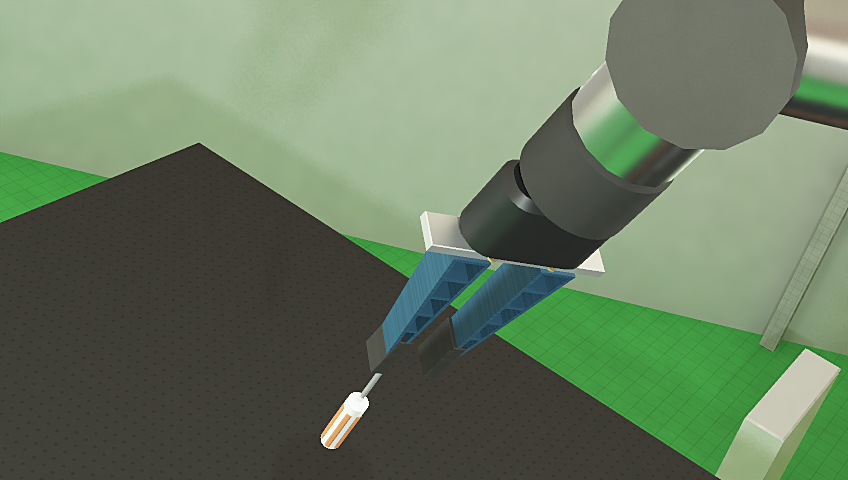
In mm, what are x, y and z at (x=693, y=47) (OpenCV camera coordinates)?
(100, -71, 474)

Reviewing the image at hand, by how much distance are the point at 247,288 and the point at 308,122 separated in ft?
5.469

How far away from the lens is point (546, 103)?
2.906 meters

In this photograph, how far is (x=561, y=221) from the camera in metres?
0.561

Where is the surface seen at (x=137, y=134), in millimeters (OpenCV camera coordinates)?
(-680, -250, 3025)

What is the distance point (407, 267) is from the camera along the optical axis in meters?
3.093

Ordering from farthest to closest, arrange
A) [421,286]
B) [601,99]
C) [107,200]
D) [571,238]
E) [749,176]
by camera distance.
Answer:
[749,176] > [107,200] > [421,286] > [571,238] > [601,99]

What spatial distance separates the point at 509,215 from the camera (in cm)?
57.3

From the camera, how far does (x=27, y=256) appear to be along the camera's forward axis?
1299 millimetres

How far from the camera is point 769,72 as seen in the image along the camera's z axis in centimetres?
46.3

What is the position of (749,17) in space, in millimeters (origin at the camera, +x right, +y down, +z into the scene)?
(117, -80, 459)

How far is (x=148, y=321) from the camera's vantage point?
126.2 cm

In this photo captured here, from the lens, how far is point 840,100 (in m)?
0.473

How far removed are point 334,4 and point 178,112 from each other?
1.547 feet

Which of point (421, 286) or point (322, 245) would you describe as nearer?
point (421, 286)

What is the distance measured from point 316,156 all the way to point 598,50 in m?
0.708

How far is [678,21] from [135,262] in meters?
0.953

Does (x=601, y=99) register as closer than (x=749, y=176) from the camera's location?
Yes

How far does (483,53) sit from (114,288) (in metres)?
1.686

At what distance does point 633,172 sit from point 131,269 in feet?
2.894

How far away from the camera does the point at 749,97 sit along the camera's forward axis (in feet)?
1.545

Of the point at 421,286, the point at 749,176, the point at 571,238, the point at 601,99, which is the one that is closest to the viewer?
the point at 601,99
